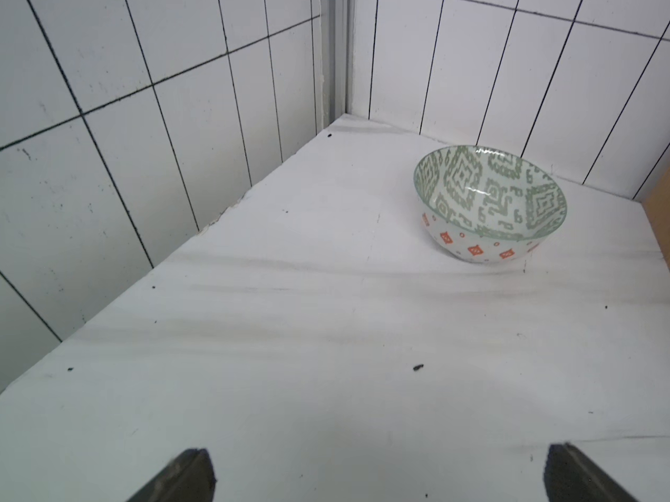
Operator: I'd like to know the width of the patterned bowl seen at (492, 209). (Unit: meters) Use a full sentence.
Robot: A grasp on the patterned bowl seen at (492, 209) requires a jaw opening of about 0.109 meters.
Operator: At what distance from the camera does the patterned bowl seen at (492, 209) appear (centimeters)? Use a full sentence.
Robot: The patterned bowl seen at (492, 209) sits 31.5 centimeters from the camera.
